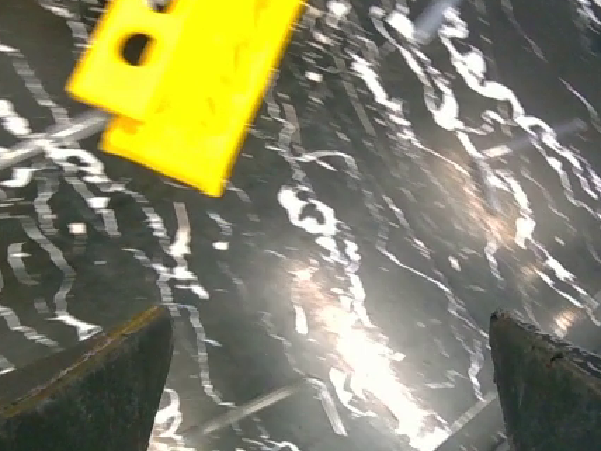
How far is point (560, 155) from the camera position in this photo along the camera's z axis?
1.342 ft

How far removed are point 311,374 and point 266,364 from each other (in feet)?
0.100

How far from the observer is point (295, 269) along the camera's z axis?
37.0 cm

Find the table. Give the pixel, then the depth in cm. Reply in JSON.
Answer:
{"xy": [236, 409], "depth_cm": 35.0}

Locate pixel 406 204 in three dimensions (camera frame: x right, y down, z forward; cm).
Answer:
(7.6, -1.5, 38.7)

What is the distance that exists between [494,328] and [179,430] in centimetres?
26.0

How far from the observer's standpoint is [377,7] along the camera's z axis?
1.336ft

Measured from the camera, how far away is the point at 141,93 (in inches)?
11.10

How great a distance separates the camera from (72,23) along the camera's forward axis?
14.81 inches

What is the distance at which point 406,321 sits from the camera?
374 mm

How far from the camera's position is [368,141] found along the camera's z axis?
15.36 inches

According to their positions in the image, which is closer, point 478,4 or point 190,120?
point 190,120

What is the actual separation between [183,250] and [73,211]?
7.3 centimetres

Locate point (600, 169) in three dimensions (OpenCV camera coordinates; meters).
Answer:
(0.233, -0.044, 0.412)

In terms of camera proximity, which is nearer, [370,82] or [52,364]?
[52,364]

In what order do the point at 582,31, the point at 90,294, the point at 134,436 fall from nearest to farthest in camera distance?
1. the point at 134,436
2. the point at 90,294
3. the point at 582,31

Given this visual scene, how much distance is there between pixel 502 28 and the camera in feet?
1.373

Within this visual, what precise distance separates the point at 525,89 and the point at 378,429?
275 millimetres
